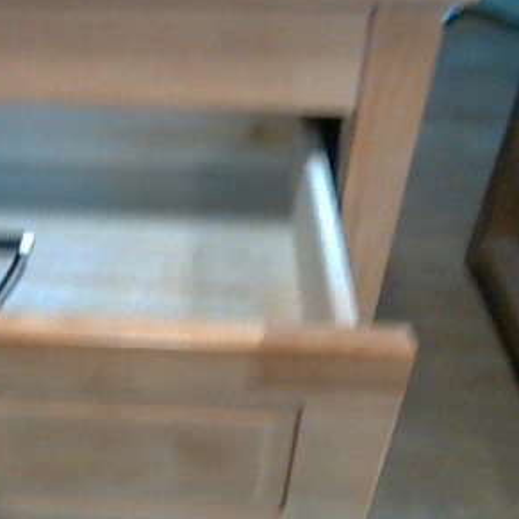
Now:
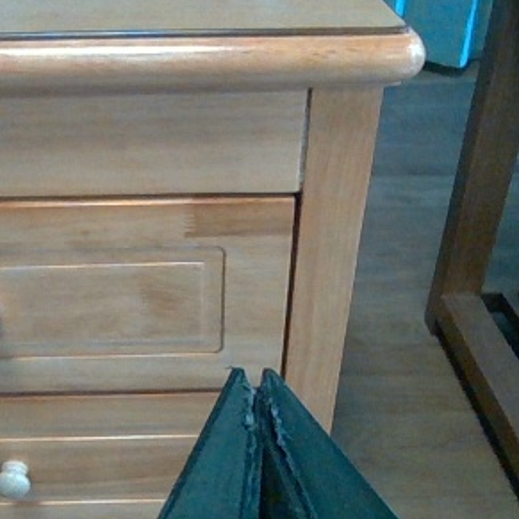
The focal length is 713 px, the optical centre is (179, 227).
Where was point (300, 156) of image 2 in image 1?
[358, 76]
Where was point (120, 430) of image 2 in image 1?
hidden
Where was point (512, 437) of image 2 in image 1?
out of view
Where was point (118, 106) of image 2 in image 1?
[182, 14]
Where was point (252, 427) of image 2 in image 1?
on the gripper
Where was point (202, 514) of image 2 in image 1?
on the gripper
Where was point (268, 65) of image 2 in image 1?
out of view
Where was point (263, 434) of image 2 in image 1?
on the gripper
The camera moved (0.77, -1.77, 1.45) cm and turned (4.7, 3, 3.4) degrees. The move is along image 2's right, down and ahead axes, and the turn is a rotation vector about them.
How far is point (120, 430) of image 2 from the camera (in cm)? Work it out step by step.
Same point in image 1: hidden, so can't triangulate
Depth by eye: about 49.1 cm
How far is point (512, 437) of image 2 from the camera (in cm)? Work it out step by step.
Same point in image 1: out of view, so can't triangulate
Depth by eye: about 68.9 cm
